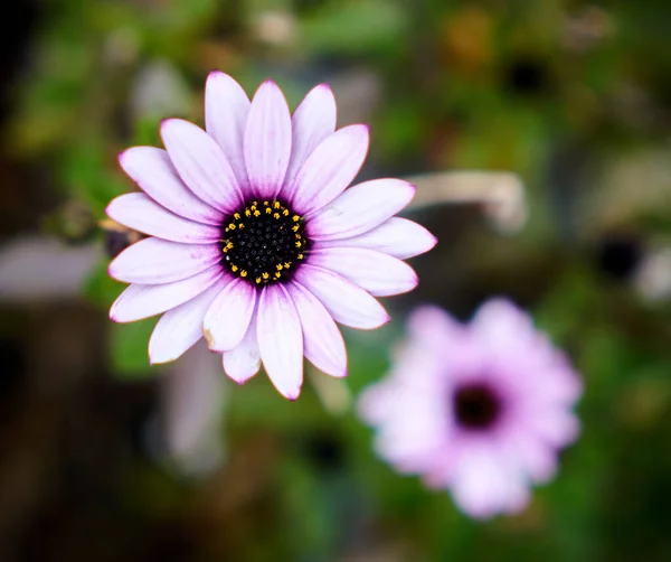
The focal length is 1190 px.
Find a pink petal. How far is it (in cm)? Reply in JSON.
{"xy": [267, 140], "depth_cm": 19.7}
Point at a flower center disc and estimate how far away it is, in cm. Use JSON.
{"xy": [263, 242], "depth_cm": 21.6}
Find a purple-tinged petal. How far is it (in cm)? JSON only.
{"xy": [390, 239], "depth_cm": 20.2}
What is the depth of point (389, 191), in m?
0.198
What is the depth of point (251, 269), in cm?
21.1
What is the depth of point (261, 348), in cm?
19.8
